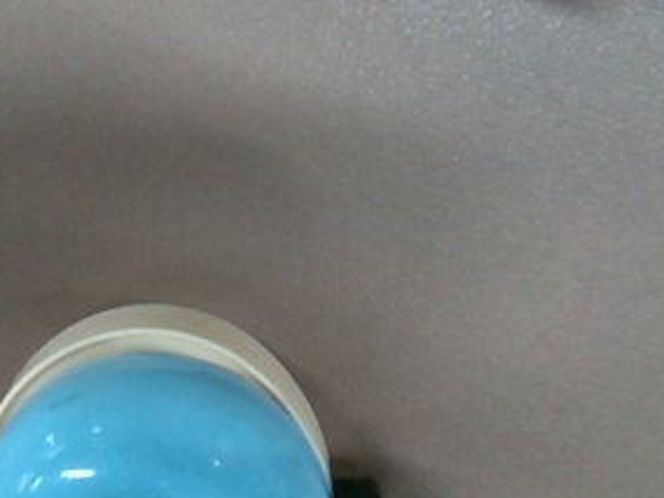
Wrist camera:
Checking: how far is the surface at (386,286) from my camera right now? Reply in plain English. I'd say 156 mm.
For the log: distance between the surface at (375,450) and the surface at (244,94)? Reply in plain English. I get 66 mm.
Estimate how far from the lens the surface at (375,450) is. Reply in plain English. That's 162 mm.
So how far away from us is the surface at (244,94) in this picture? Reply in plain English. 147 mm, roughly.
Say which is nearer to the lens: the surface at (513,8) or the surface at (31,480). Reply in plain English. The surface at (31,480) is closest.
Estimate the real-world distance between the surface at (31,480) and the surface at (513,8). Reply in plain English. Best guess: 103 mm.
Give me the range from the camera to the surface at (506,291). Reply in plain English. It's 158 mm away.
